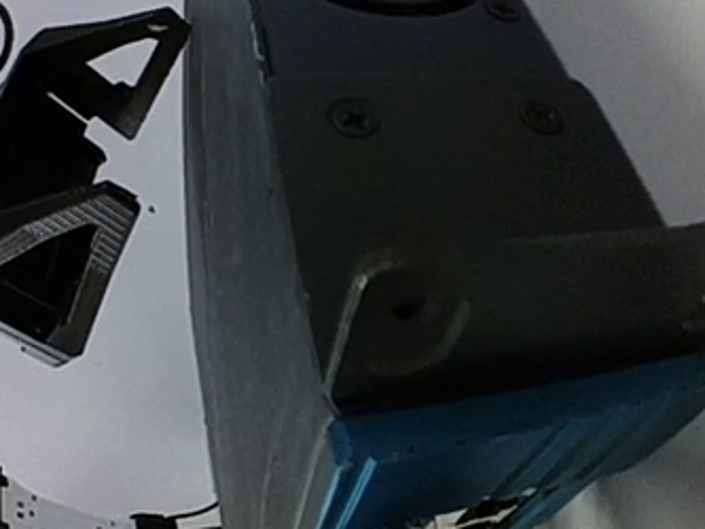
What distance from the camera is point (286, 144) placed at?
78 mm

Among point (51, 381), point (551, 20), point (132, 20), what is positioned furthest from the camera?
point (51, 381)

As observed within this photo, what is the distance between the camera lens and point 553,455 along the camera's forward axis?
73 millimetres

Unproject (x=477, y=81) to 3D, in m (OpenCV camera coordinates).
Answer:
(0.016, -0.023, 0.090)

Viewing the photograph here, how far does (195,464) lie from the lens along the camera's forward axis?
0.953 metres

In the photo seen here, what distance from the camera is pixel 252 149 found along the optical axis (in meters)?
0.094

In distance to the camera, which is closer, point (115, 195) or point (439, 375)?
point (439, 375)

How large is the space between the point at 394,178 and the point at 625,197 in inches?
1.12

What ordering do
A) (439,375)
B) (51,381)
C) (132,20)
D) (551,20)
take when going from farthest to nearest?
(51,381) → (132,20) → (551,20) → (439,375)

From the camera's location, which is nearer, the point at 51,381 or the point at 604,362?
the point at 604,362

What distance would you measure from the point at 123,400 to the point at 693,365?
2.981 feet

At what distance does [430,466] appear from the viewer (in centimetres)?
6.4

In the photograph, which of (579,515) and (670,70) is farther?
(579,515)

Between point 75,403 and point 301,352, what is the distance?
2.951 feet

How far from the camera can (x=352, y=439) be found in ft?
0.198

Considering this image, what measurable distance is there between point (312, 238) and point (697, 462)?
5.2cm

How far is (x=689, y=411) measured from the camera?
0.074m

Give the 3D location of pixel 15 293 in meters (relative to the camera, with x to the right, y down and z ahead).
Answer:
(-0.121, 0.011, 0.244)

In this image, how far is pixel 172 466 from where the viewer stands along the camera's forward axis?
943mm

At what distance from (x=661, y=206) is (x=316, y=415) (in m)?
0.048

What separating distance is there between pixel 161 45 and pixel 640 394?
26.8 centimetres

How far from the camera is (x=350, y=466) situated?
6.0 cm

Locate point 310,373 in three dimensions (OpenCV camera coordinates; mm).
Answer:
(-4, 10, 66)
